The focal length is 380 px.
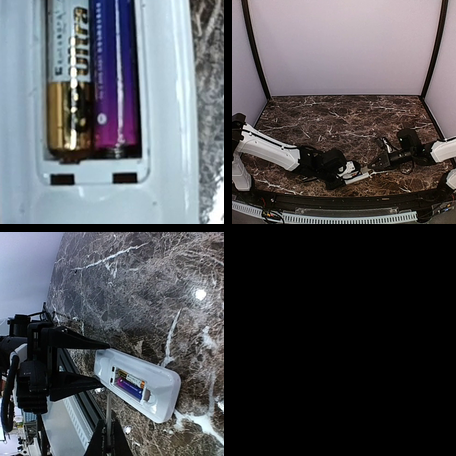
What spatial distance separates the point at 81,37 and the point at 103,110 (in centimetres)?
1.7

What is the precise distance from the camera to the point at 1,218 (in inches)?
3.28

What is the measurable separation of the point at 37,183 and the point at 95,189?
0.50 inches

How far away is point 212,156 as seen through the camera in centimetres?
10.0

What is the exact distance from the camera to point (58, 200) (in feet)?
0.261

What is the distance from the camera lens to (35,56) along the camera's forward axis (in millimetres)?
82

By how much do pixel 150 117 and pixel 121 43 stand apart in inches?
0.69

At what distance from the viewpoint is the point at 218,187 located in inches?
3.92

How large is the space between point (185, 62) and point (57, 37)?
0.030 metres

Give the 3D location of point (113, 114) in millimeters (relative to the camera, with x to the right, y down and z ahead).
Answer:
(0, 0, 82)

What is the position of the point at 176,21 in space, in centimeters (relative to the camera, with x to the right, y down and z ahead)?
(1.5, -2.1, 8.4)

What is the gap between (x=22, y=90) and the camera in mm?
82

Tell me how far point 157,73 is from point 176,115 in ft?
0.033

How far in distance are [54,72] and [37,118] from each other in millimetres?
11

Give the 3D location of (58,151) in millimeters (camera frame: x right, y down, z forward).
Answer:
(-12, 9, 81)

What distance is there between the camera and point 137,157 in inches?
3.18

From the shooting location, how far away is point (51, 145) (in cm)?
8.2

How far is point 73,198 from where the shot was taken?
8.0cm
